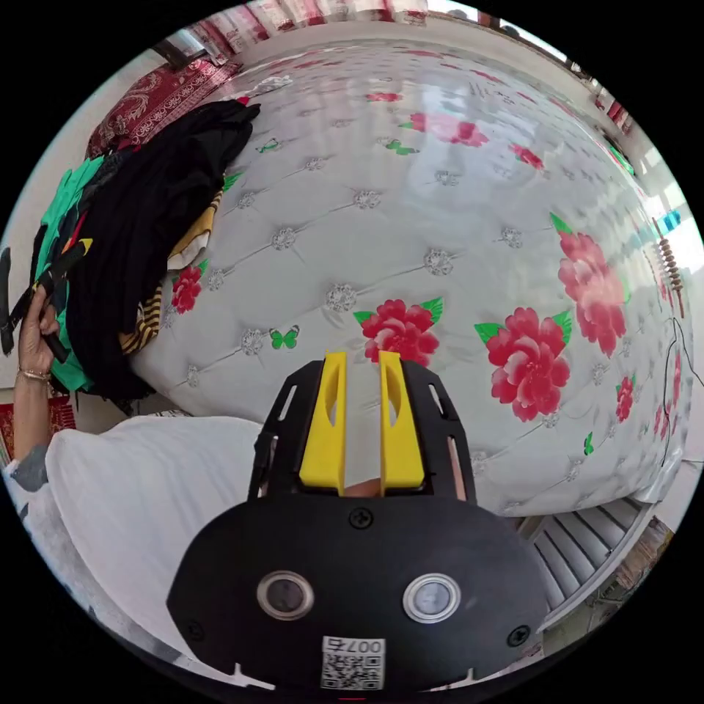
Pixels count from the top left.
### The spot at (308, 316): more than 60 cm from the lens or not?
No.

### How far is the spot at (517, 372) from the spot at (471, 306)? I need it in cm. Number only.
11.3

### Hey, which is nearer the camera, the spot at (200, 361) or the spot at (471, 306)?
spot at (471, 306)

### Next, the distance between the spot at (200, 361) and the spot at (419, 339). I need it in cm. Number only.
35.2

### I'd like the distance from the camera to the spot at (447, 231). I need it in cm. Number only.
24.8

### Find the distance between the spot at (523, 348) and the camera. I need it in cm. Number only.
22.9

